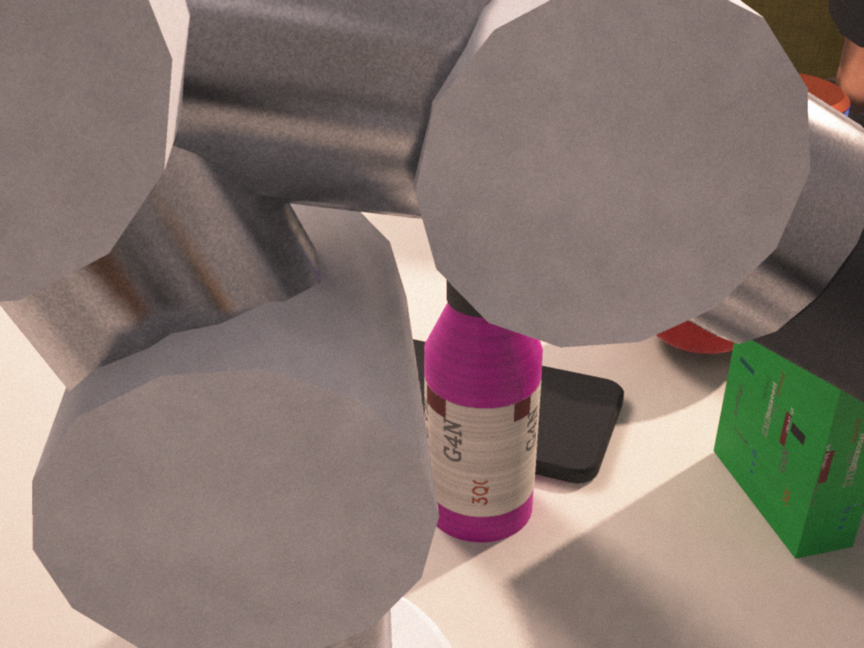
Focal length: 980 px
Is point (x=4, y=42) nearer to the point the photo was taken from than the bottle near (x=481, y=422)? -> yes
How far away does the box near (x=793, y=450) sit from the point where this was shot? No need to be exact. -> 16 inches
Give the depth of point (x=90, y=583) relative to the camera. No need to be exact. -> 9 inches
In terms of distance from the camera, does point (x=835, y=382) exceed point (x=180, y=402)? -> yes
